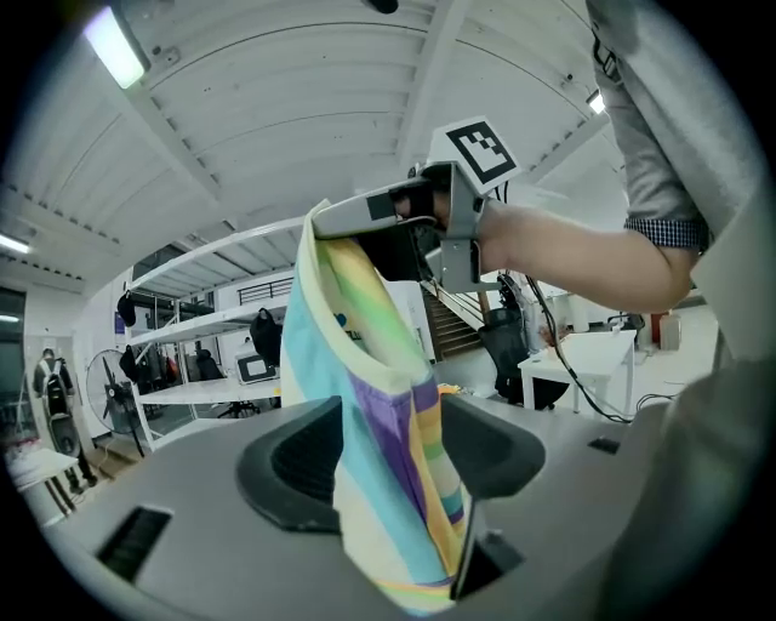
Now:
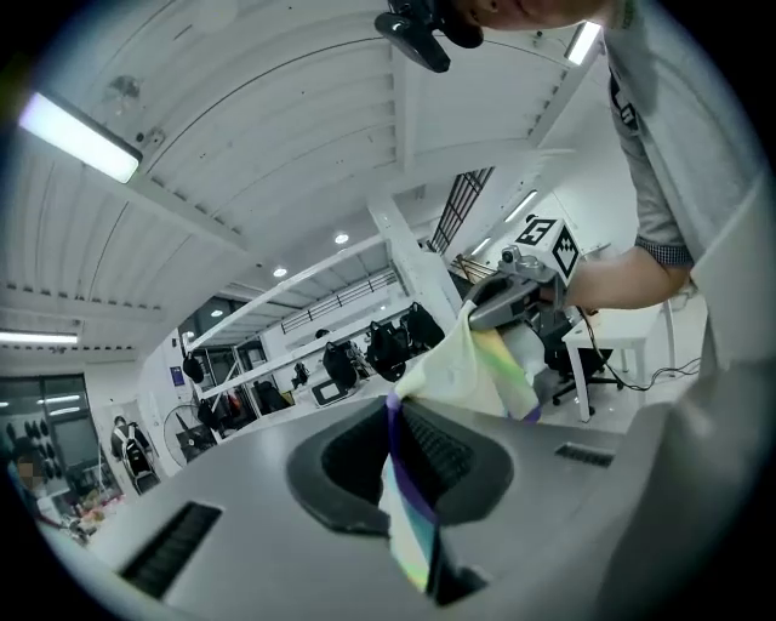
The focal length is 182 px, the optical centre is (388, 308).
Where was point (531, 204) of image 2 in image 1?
hidden
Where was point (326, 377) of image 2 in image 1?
[254, 351]
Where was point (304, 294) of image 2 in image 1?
[259, 257]
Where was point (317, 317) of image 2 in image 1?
[278, 294]
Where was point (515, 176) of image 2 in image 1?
hidden
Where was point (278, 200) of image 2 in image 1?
[265, 158]
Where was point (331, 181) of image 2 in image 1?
[324, 155]
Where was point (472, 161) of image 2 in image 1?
hidden
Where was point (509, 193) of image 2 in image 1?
hidden
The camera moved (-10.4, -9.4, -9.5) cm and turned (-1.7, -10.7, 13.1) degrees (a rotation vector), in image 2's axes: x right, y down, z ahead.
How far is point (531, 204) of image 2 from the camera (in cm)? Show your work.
Same point in image 1: hidden, so can't triangulate
Depth by eye ≈ 317.4 cm
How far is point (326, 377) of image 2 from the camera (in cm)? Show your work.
Same point in image 1: (254, 351)
Lens distortion: too large to triangulate
Depth by eye ≈ 117.1 cm
